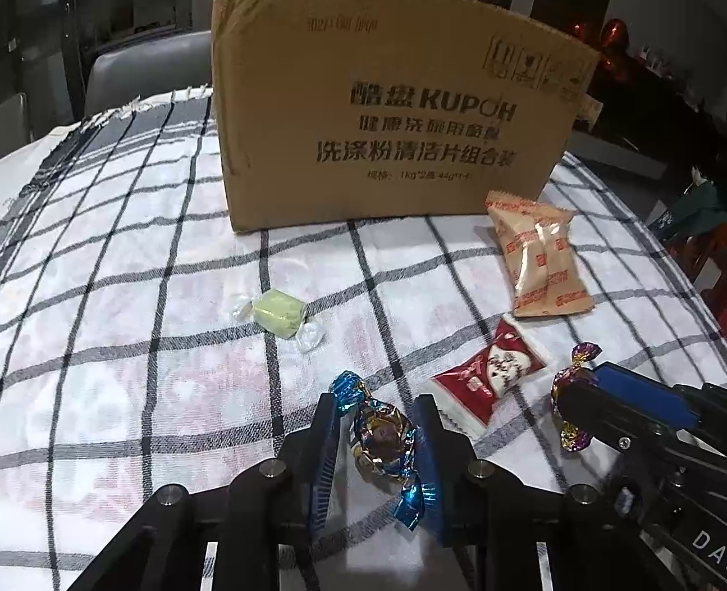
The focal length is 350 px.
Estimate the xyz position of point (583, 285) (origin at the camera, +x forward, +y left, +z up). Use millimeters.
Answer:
(189, -140, 9)

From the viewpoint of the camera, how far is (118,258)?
0.183 m

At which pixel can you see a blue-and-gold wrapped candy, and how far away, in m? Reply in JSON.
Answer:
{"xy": [383, 435], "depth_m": 0.105}

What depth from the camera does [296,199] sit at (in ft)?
0.638

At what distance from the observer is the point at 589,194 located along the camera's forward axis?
0.315 meters

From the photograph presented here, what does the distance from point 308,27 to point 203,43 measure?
524 millimetres

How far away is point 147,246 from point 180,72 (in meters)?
0.473

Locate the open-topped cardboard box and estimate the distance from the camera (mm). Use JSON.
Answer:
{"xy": [392, 109], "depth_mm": 162}

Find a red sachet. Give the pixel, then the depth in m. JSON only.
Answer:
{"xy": [487, 376], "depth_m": 0.134}

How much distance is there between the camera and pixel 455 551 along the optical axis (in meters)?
0.101

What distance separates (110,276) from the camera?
17.2cm

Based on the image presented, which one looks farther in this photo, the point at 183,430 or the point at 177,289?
the point at 177,289

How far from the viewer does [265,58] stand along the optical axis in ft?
0.408

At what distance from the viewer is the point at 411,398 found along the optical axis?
5.67 inches

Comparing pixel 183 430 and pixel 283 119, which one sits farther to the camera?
pixel 283 119

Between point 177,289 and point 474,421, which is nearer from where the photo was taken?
point 474,421

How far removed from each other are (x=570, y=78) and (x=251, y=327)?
0.239m

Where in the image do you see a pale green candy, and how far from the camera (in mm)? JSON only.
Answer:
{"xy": [279, 313], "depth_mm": 157}

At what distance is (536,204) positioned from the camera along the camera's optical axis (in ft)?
0.653

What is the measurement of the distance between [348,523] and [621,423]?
0.107m

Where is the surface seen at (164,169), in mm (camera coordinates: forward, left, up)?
(258, 178, 115)
